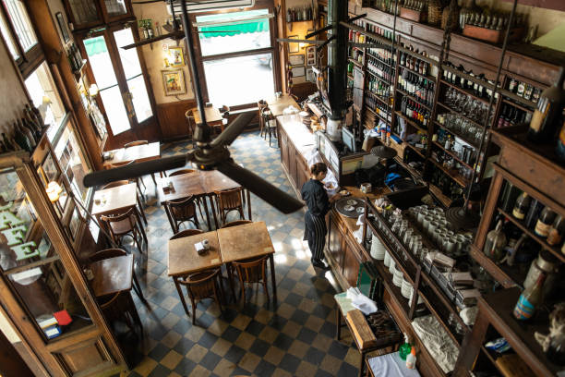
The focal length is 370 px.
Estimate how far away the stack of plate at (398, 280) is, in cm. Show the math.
Opposite edges: (399, 270), (396, 286)
Actual span ≈ 17.5 cm
Span in the image = √((399 - 396)² + (286 - 270)²) = 16 px
Distance = focal length × actual span / span in the image = 370 × 17.5 / 16 = 404.7 cm
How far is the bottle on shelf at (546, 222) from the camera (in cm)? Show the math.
Opposite edges: (550, 208), (539, 236)
Actual span ≈ 17.2 cm
Span in the image = √((550 - 539)² + (236 - 208)²) = 30 px
Distance = focal length × actual span / span in the image = 370 × 17.2 / 30 = 212.1 cm
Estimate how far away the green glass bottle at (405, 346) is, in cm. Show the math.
Opposite edges: (408, 336), (401, 358)
Actual span ≈ 24.6 cm
Span in the image = √((408 - 401)² + (358 - 336)²) = 23 px
Distance = focal length × actual span / span in the image = 370 × 24.6 / 23 = 395.7 cm
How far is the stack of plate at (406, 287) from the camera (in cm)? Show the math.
Opposite edges: (408, 281), (404, 298)
Actual span ≈ 17.9 cm
Span in the image = √((408 - 404)² + (298 - 281)²) = 17 px
Distance = focal length × actual span / span in the image = 370 × 17.9 / 17 = 389.6 cm
